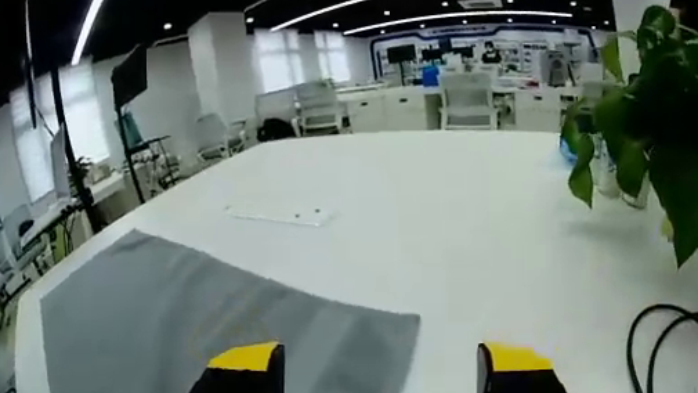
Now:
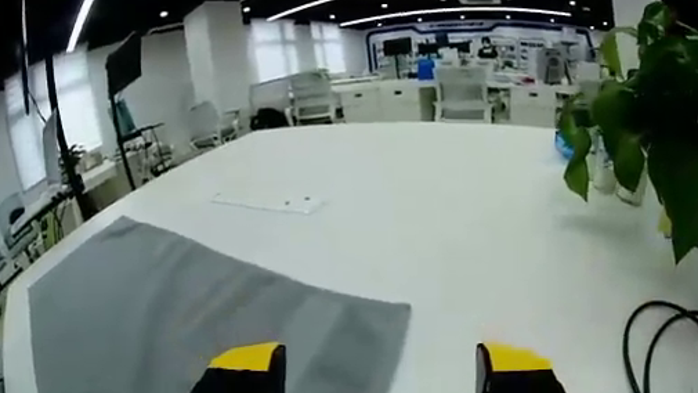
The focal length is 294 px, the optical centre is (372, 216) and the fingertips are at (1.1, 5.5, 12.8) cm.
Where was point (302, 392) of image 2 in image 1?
out of view
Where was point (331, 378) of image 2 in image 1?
[342, 387]
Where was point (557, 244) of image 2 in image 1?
[562, 250]
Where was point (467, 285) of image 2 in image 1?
[473, 293]
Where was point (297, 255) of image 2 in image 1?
[308, 268]
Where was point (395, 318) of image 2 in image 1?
[404, 328]
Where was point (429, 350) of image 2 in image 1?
[436, 358]
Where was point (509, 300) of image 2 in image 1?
[514, 307]
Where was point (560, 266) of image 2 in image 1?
[565, 272]
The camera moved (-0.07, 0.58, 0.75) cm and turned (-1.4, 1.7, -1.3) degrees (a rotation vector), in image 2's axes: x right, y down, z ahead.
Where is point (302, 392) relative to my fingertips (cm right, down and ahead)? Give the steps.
In image 1: out of view, so can't triangulate
Estimated depth ≈ 17.5 cm
Right of the camera ≈ -4.9 cm
Down from the camera ≈ 12.4 cm
From the fingertips = (right, down, depth) - fingertips = (-4.9, 12.4, 17.5) - (1.1, 5.5, 12.8) = (-6.0, 6.9, 4.7) cm
Between the fingers? no
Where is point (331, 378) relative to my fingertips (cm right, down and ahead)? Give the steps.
In image 1: (342, 387)
Lens distortion: too large to triangulate
Estimated depth ≈ 18.6 cm
Right of the camera ≈ -3.0 cm
Down from the camera ≈ 11.6 cm
From the fingertips = (right, down, depth) - fingertips = (-3.0, 11.6, 18.6) - (1.1, 5.5, 12.8) = (-4.1, 6.1, 5.8) cm
Between the fingers? no
